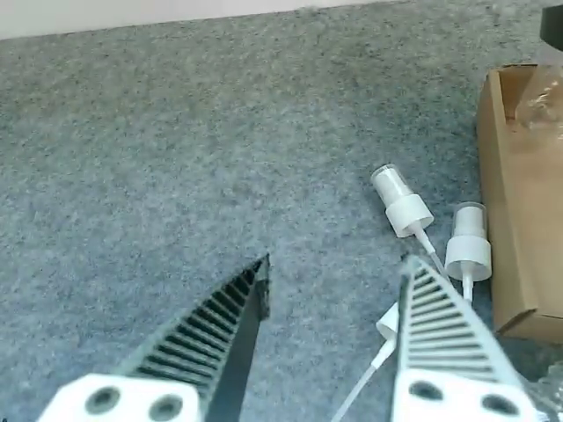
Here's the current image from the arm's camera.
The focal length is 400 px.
Input: Range to the box wall at [519, 229]? Reply in plain English.
Output: The camera is 188 mm from the box wall at [519, 229].
Input: Give me the depth of pixel [238, 279]. Reply in plain English.
Output: It's about 119 mm away.
Input: Pixel [294, 406] closer than 290 mm to the lens? (yes/no)
Output: Yes.
Input: Depth-wise, which is further back, pixel [398, 16] or pixel [69, 293]? Reply in plain English.
Output: Pixel [398, 16] is more distant.
Input: I need to know: is pixel [158, 115] over 800 mm from the camera? (yes/no)
Output: No.
Input: Along the viewing direction, how far away is pixel [105, 39]? Reply in plain English.
Output: I'd say 379 mm.
Input: how about pixel [252, 29], is it farther than 700 mm from the camera
(yes/no)
Output: No.
